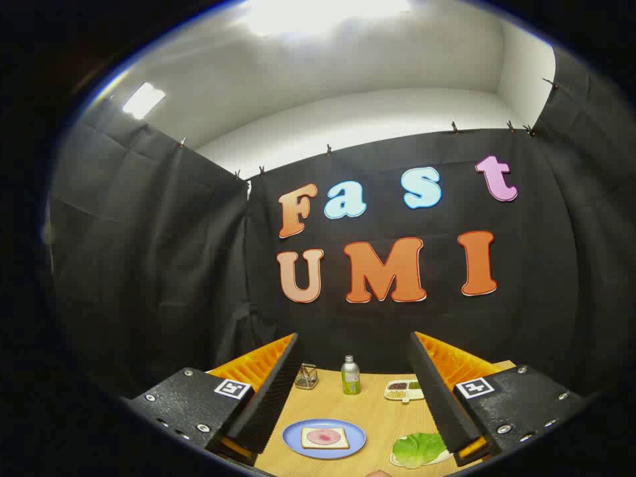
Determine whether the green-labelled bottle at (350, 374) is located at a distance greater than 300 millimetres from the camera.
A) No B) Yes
B
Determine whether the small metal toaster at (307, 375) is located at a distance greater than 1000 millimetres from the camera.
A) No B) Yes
A
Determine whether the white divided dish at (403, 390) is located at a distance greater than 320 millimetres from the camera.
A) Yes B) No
A
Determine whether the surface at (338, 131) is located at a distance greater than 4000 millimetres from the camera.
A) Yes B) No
B
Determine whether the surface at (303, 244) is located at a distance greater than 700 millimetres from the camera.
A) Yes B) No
A
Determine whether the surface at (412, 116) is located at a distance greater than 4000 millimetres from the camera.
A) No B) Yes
A
